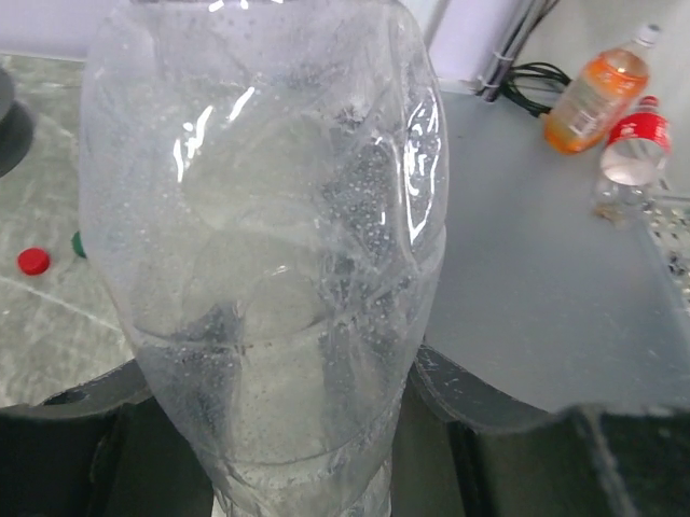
- the spot at (96, 344) depth estimate: 48.4cm
- estimated depth of the spot at (526, 142): 79.1cm
- depth reading for the spot at (530, 284): 62.8cm
- depth to the spot at (663, 395): 57.2cm
- sensor-to-spot at (44, 251) distance: 53.1cm
